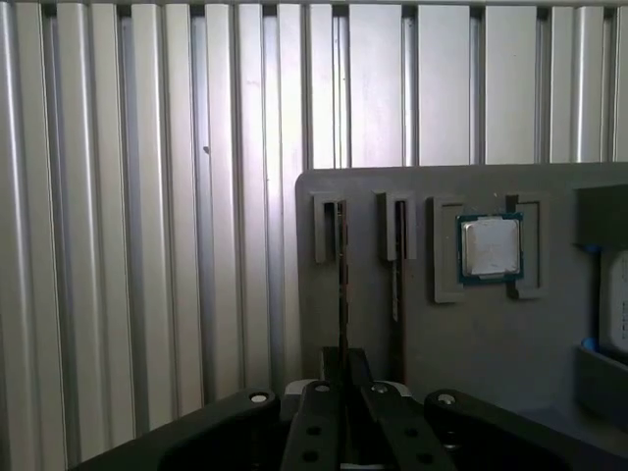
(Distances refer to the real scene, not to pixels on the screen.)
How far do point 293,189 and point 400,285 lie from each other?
0.079m

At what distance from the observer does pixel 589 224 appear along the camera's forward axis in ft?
0.691

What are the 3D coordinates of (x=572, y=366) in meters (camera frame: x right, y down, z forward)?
(0.151, 0.074, 0.225)

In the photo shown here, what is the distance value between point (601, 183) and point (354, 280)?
15.2cm

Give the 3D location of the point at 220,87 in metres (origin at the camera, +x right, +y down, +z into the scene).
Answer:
(-0.053, -0.085, 0.215)

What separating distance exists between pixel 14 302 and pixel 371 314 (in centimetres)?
20.1

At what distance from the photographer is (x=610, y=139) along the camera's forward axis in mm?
227

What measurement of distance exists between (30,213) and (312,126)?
0.165 meters

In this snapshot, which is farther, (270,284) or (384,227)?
(270,284)

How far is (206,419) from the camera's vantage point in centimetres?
9.3

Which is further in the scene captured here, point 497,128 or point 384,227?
point 497,128

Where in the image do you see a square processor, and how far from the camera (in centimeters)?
(488, 247), 20.7 centimeters

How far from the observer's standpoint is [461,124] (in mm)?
222

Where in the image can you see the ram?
(340, 264)

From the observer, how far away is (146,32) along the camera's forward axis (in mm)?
211

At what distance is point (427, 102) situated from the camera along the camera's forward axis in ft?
0.722

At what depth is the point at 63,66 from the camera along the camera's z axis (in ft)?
0.690

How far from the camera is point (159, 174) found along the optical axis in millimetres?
216
